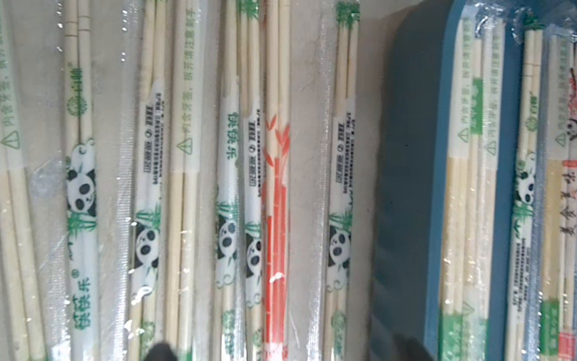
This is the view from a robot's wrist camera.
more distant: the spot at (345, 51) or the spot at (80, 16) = the spot at (345, 51)
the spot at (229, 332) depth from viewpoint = 0.223 m
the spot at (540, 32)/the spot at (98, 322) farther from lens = the spot at (540, 32)
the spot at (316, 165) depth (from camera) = 0.233 m
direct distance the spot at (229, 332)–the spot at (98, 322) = 0.054 m
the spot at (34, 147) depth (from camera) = 0.197 m
